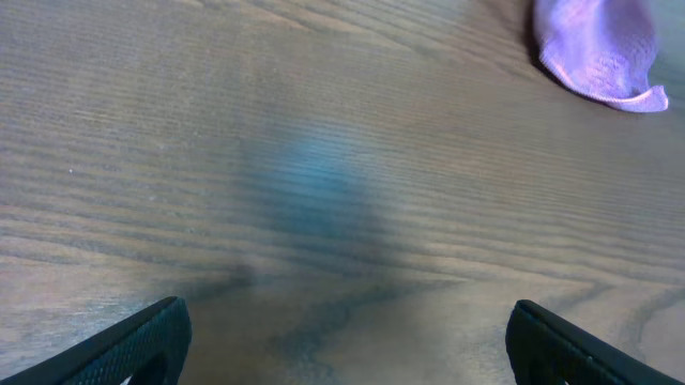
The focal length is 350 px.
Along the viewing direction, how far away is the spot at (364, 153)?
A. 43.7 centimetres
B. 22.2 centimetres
B
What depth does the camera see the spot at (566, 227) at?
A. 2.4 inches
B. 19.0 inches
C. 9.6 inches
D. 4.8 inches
C
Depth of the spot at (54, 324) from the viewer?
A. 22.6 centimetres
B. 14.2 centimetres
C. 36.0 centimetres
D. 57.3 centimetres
B
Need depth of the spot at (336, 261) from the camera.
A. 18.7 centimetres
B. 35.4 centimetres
A
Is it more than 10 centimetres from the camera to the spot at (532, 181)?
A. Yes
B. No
A
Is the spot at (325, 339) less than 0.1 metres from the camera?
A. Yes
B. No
B
